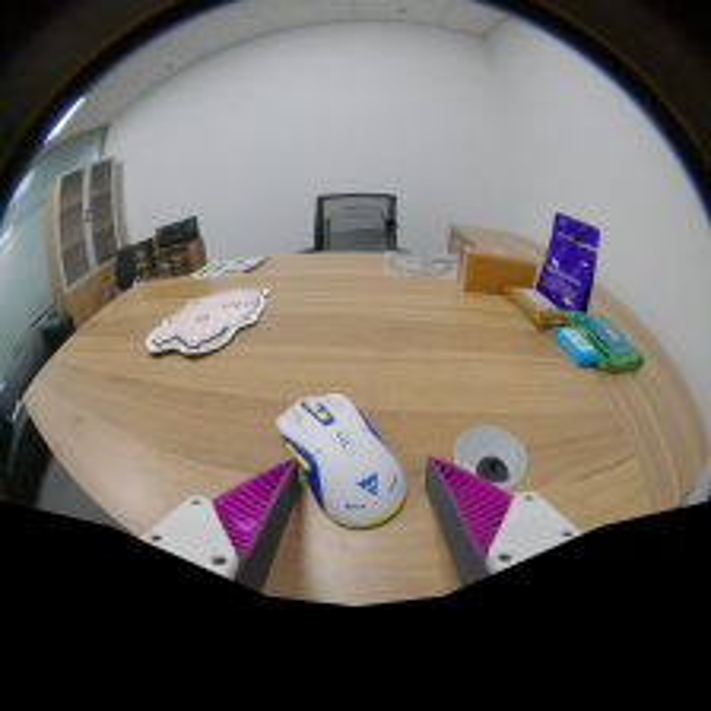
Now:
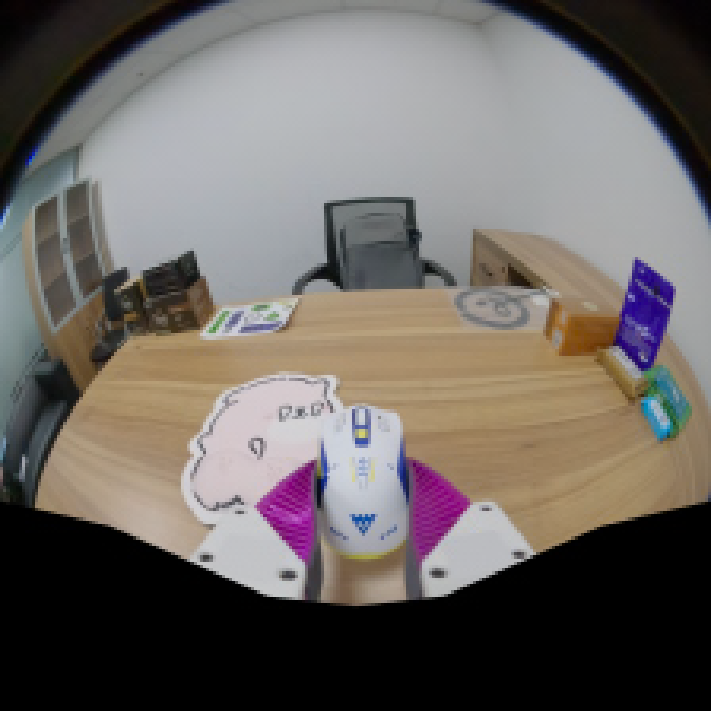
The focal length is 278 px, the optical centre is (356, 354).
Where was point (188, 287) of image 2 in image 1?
[189, 241]
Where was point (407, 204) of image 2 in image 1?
[391, 200]
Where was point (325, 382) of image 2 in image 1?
[260, 292]
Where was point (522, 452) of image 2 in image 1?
[385, 332]
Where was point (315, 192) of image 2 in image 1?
[314, 186]
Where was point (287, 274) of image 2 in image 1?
hidden
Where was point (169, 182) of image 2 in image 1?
[187, 169]
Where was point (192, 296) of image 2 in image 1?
[190, 249]
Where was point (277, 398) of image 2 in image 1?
[228, 300]
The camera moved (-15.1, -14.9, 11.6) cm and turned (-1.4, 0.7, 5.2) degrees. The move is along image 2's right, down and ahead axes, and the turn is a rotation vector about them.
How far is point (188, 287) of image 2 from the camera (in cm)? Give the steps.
In image 1: (189, 241)
Lens distortion: too large to triangulate
Depth by eye ≈ 51.8 cm
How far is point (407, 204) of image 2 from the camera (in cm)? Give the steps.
In image 1: (391, 200)
Lens distortion: too large to triangulate
Depth by eye ≈ 113.2 cm
